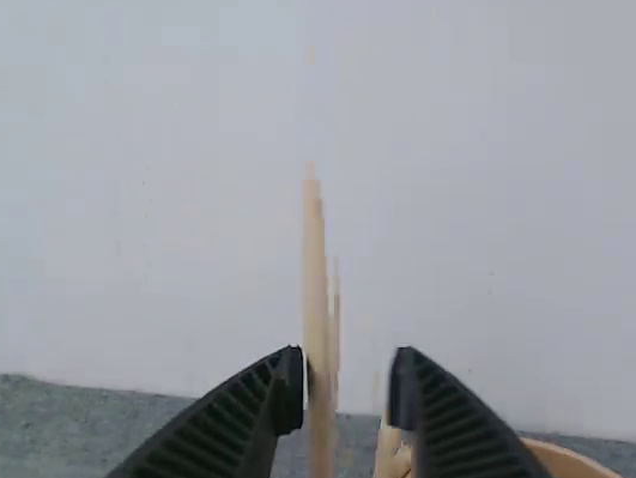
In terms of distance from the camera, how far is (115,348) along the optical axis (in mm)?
464

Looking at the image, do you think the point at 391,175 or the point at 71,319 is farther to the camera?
the point at 71,319

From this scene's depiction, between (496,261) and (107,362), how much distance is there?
13.10 inches

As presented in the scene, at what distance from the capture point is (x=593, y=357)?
404mm

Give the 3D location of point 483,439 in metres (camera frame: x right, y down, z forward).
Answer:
(0.029, 0.035, 0.092)

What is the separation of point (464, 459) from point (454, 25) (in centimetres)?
31.3

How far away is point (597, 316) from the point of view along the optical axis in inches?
15.49

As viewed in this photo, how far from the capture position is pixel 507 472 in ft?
0.276

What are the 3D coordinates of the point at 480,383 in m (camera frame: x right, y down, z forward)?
(0.131, 0.116, 0.425)

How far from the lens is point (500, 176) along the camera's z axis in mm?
369

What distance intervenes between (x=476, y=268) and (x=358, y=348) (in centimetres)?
11.3

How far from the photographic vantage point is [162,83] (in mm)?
381

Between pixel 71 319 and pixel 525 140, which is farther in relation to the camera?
pixel 71 319

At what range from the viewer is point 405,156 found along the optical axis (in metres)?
0.374

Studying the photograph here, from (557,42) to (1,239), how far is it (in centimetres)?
43.1

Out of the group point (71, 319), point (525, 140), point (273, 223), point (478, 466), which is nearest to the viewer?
point (478, 466)

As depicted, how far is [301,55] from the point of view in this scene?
0.361 meters

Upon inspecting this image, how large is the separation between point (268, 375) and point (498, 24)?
30.2 centimetres

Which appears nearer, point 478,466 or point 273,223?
point 478,466

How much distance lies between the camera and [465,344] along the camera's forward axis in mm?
415

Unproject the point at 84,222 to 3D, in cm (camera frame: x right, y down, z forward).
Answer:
(-17.9, -1.3, 42.7)

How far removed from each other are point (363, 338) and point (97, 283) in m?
0.218

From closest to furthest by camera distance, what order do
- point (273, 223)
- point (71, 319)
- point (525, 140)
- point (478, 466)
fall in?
point (478, 466), point (525, 140), point (273, 223), point (71, 319)
